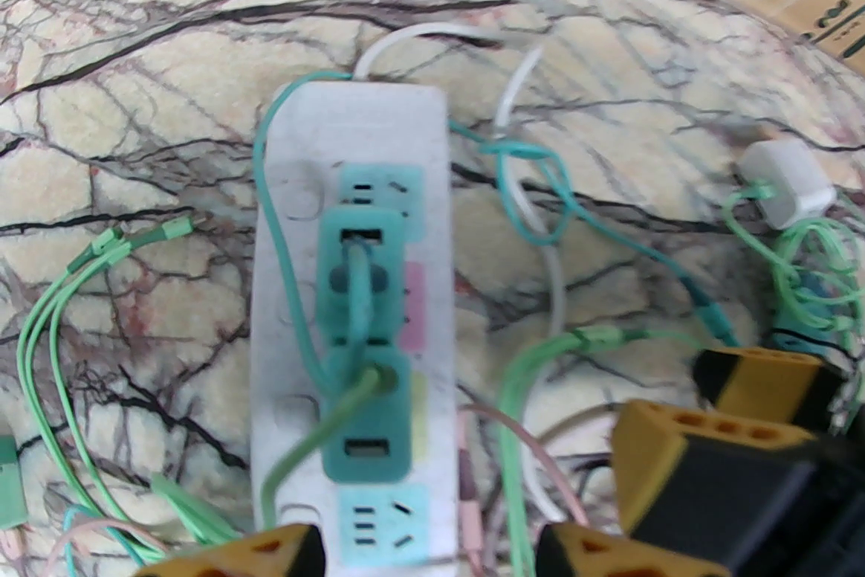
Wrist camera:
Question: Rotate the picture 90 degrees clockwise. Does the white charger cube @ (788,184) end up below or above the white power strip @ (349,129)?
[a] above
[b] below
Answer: [b] below

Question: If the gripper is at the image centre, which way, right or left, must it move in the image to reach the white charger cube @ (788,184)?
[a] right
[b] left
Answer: [a] right

